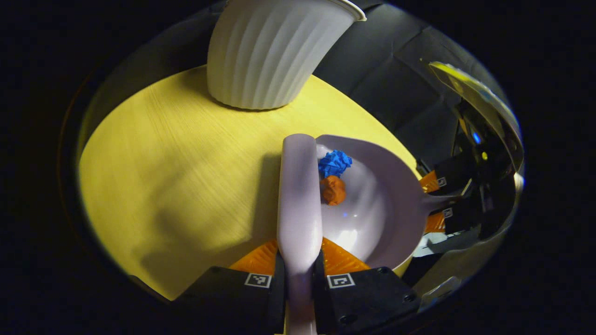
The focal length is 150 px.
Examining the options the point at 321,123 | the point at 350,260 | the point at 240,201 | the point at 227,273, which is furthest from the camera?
the point at 321,123

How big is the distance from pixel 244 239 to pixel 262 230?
2.6cm

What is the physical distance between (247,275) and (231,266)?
0.023m

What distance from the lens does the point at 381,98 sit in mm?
550

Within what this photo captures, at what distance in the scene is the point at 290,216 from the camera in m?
0.115

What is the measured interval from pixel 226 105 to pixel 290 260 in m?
0.283

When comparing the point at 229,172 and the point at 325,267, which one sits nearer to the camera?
the point at 325,267

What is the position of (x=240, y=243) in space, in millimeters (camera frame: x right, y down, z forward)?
(-65, 94, 144)

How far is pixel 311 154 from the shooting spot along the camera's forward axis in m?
0.149

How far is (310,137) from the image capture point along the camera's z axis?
16.2 centimetres

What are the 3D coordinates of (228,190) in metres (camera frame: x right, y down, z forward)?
(-0.084, 0.028, 0.168)

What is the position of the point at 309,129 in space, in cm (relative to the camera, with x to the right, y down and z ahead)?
(2.3, -8.5, 25.8)

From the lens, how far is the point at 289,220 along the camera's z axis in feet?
0.371

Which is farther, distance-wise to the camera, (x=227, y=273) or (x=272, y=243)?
(x=272, y=243)

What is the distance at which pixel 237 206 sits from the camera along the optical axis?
0.163 m

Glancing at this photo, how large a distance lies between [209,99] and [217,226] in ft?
0.847

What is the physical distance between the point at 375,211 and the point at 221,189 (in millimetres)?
215

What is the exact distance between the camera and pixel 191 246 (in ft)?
0.398

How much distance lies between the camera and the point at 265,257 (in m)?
0.098

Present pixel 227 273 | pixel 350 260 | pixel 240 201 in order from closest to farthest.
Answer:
pixel 227 273
pixel 350 260
pixel 240 201

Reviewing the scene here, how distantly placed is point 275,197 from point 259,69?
0.194 metres

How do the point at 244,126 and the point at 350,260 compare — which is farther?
the point at 244,126

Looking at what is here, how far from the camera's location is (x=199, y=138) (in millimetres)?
185
